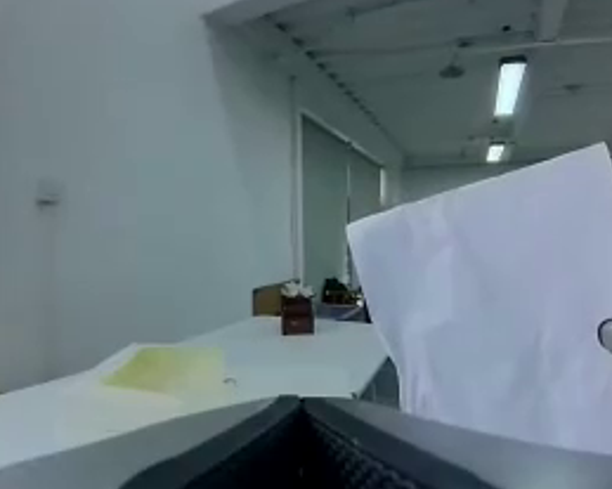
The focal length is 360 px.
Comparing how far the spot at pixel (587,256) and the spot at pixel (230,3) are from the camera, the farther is the spot at pixel (230,3).
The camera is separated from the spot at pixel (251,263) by 236 centimeters.
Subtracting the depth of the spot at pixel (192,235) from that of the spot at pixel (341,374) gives -105 centimeters.
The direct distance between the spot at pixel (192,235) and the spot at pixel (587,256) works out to 182 centimeters.
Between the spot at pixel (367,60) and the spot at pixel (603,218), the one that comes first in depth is the spot at pixel (603,218).
